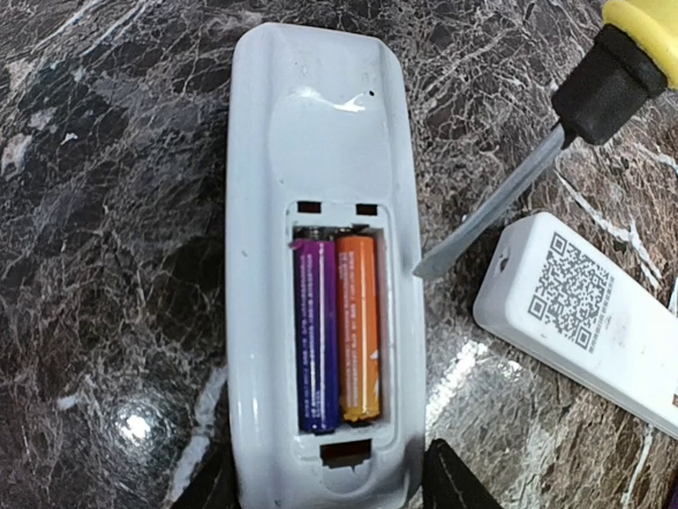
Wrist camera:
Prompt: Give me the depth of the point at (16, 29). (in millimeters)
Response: Approx. 104 mm

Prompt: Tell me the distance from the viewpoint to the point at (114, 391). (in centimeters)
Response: Approx. 9.3 cm

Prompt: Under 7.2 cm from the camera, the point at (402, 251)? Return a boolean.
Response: False

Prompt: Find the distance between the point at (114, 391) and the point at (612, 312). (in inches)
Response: Approx. 5.8 in

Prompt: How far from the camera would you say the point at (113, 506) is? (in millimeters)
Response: Approx. 87 mm

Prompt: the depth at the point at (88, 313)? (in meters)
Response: Approx. 0.096 m

